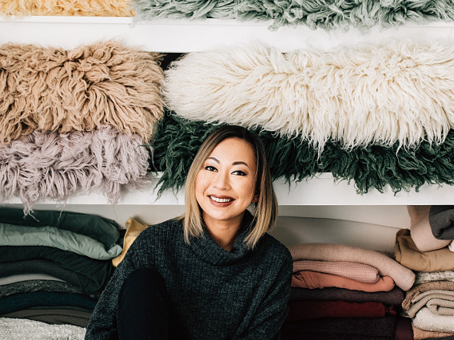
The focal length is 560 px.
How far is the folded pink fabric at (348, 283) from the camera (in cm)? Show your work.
Endpoints: (291, 278), (395, 285)
Real span ≈ 27.0 cm
Span in pixels = sqrt((395 - 291)^2 + (285 - 278)^2) = 104 px
Depth = focal length * real span / span in pixels = 560 * 27.0 / 104 = 145.4 cm
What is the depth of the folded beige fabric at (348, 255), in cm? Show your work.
Endpoints: (290, 246), (414, 280)
Real span ≈ 34.1 cm
Span in pixels = sqrt((414 - 290)^2 + (280 - 246)^2) = 129 px
Depth = focal length * real span / span in pixels = 560 * 34.1 / 129 = 148.0 cm
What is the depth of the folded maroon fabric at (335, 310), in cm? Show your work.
Endpoints: (288, 310), (395, 311)
Real span ≈ 27.6 cm
Span in pixels = sqrt((395 - 288)^2 + (311 - 310)^2) = 107 px
Depth = focal length * real span / span in pixels = 560 * 27.6 / 107 = 144.4 cm
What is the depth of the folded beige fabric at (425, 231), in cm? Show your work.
Endpoints: (410, 205), (435, 250)
Real span ≈ 13.4 cm
Span in pixels = sqrt((435 - 410)^2 + (250 - 205)^2) = 51 px
Depth = focal length * real span / span in pixels = 560 * 13.4 / 51 = 147.1 cm
